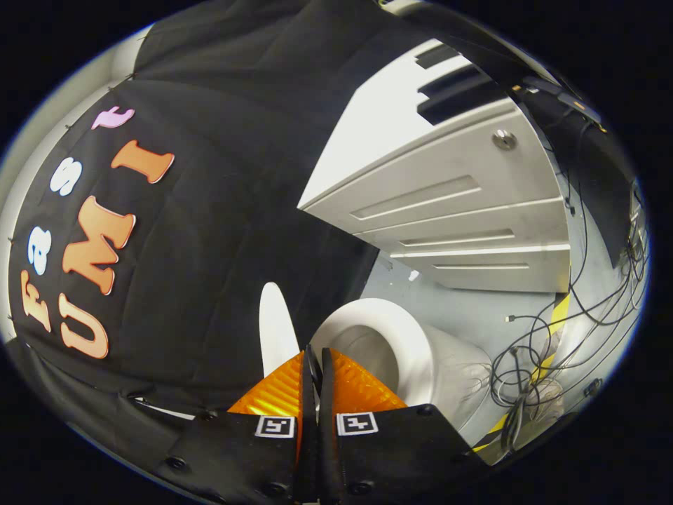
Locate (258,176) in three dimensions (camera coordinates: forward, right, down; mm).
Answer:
(1039, -380, -439)

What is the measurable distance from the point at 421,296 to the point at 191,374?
120.6 cm

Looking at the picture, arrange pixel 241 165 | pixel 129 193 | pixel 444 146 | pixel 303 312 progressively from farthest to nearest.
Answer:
pixel 303 312
pixel 241 165
pixel 129 193
pixel 444 146

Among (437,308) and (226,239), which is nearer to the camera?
(437,308)

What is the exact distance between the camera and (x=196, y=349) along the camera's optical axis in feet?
2.857

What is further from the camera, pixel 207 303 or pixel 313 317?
pixel 313 317

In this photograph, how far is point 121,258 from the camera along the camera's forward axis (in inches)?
26.29

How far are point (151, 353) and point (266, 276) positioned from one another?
0.771 m

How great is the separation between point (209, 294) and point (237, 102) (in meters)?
1.206

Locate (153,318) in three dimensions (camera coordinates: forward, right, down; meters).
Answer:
(0.753, -0.818, 0.337)

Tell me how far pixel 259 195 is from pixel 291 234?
283mm

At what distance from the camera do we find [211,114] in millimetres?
877

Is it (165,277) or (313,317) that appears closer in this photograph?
(165,277)

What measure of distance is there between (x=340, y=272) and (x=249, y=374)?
866mm

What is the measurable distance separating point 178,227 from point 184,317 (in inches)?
18.50

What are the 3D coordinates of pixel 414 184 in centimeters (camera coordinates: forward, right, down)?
(25.2, 9.4, -9.2)

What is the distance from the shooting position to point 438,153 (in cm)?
18.2

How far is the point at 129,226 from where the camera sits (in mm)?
691

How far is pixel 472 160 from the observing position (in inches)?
6.77

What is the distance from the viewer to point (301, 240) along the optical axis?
3.864 feet

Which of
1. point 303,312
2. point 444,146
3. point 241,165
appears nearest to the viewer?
point 444,146

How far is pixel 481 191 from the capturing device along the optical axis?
0.699 feet

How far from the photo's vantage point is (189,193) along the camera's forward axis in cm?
85.5
